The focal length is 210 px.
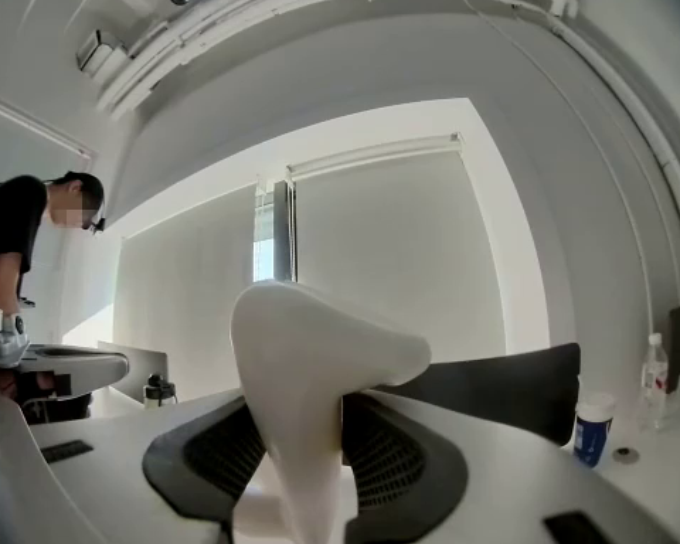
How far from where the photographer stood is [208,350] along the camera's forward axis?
0.737 metres

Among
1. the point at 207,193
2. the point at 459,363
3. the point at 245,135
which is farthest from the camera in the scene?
the point at 207,193

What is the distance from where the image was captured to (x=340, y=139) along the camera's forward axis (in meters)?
0.742

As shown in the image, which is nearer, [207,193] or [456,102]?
[456,102]

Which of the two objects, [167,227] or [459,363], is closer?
[459,363]

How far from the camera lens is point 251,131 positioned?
2.425 ft

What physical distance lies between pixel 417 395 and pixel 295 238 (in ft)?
2.139

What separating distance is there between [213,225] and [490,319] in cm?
114.7

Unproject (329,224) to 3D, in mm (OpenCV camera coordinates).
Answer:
(-38, -177, 786)

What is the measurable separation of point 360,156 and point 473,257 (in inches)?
21.96

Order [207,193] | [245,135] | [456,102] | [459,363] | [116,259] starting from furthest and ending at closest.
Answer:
1. [116,259]
2. [207,193]
3. [245,135]
4. [456,102]
5. [459,363]

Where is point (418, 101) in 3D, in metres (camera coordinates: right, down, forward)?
(0.280, -0.568, 0.601)

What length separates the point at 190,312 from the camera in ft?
2.612

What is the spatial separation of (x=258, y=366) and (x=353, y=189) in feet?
2.653

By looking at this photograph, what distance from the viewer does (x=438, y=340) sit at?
627 millimetres

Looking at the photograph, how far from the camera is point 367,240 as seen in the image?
0.743 meters

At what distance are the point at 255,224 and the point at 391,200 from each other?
539mm

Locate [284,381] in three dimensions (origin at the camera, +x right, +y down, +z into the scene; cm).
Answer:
(-2.1, 4.3, 7.6)

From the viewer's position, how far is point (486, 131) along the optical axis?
0.540 meters

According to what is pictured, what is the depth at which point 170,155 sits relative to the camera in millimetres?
877

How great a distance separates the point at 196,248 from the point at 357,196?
0.767 metres

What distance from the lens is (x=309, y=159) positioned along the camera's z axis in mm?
825

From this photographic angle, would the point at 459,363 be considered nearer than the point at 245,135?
Yes
